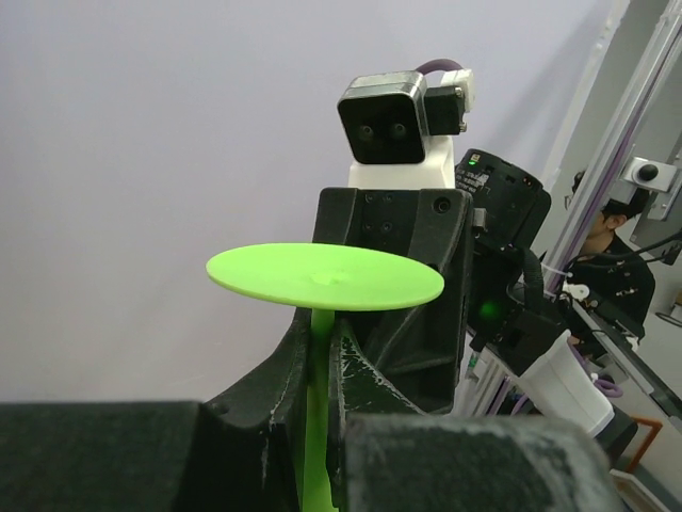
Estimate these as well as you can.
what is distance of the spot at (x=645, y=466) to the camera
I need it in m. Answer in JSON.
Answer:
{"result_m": 2.769}
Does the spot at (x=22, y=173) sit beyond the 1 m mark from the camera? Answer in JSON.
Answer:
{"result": false}
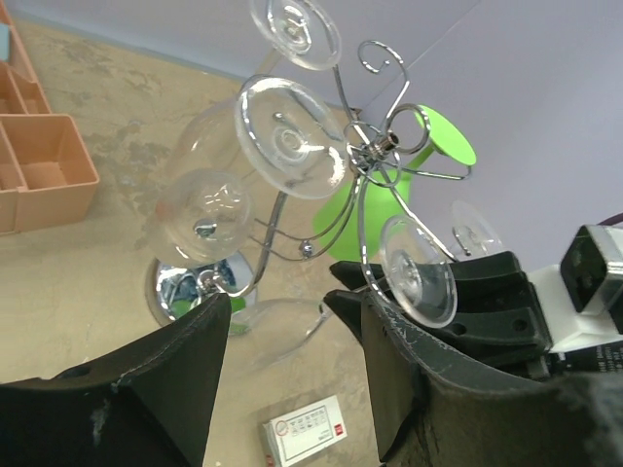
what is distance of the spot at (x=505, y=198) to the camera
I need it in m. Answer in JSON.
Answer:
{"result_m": 0.731}
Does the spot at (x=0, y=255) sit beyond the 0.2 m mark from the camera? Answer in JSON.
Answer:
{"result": true}
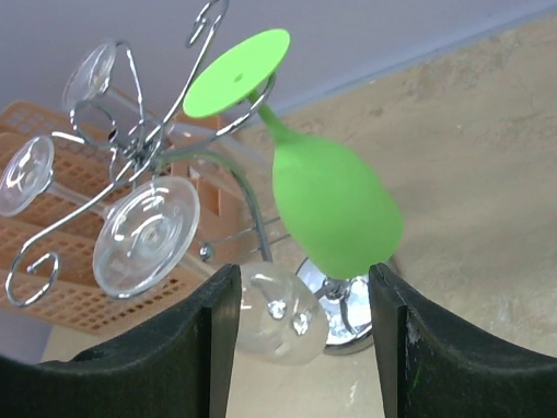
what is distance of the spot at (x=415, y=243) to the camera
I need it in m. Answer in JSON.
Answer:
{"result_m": 0.508}
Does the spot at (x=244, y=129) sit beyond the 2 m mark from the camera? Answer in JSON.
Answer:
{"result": false}
